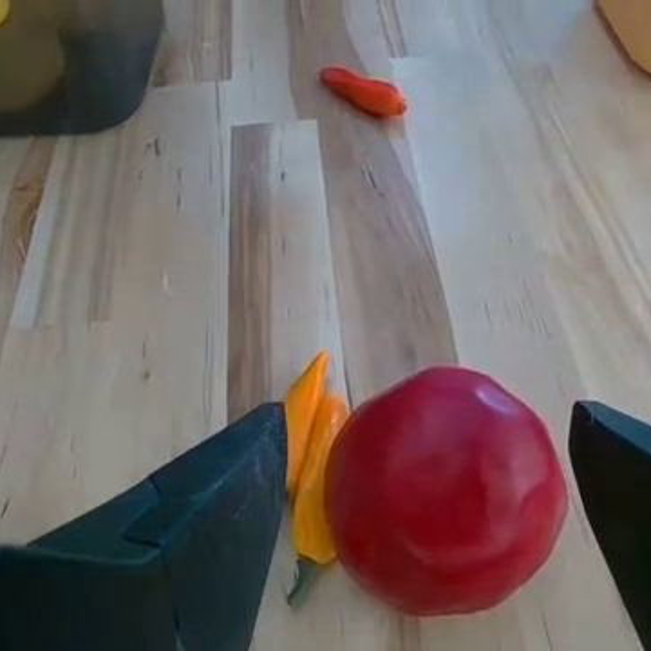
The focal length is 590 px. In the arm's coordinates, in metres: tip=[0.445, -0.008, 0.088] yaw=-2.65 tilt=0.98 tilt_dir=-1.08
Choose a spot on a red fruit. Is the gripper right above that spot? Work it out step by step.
Red fruit: at (442, 489)
Where the gripper would land: (431, 496)
Offset right in the image ≈ 0.003 m
Offset up in the image ≈ 0.002 m
Image right, in the arm's axes = (cos(yaw), sin(yaw)) = (cos(-2.65), sin(-2.65)) = (-0.882, -0.472)
Image up, in the arm's axes = (-sin(yaw), cos(yaw)) = (0.472, -0.882)
Move = offset right * image right + offset up * image up = 0.003 * (-0.882, -0.472) + 0.002 * (0.472, -0.882) = (-0.002, -0.003) m
New position = tip + move = (0.445, -0.008) + (-0.002, -0.003) = (0.443, -0.011) m
Distance to move = sqrt((-0.002)^2 + (-0.003)^2) = 0.004 m
Lined up (within 0.02 m)? 0.004 < 0.02, so yes
